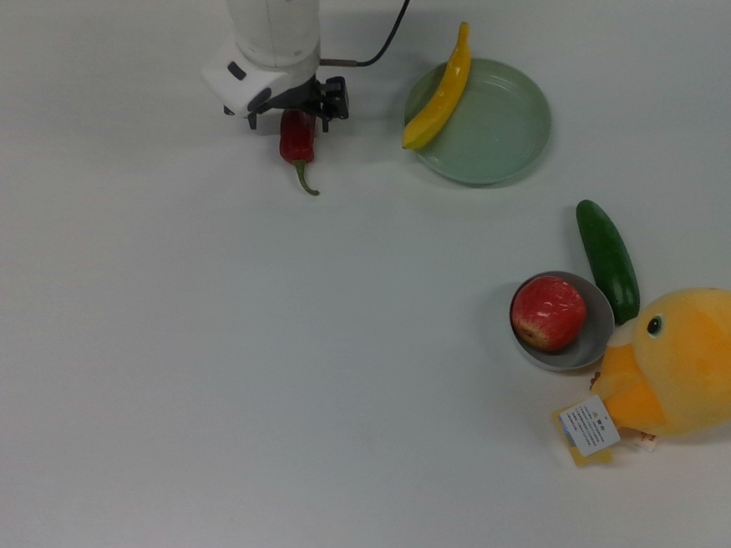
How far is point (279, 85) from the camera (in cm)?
78.1
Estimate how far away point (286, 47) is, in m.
0.73
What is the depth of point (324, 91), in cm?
88.3
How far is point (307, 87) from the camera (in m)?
0.84
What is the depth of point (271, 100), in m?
0.84
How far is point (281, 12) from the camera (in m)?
0.67
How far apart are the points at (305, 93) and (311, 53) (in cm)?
8.4
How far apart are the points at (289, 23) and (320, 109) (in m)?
0.23
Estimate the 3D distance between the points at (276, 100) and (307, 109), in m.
0.07
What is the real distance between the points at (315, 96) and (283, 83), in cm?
10.4
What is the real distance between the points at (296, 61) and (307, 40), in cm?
2.5
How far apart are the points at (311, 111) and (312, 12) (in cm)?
20.9
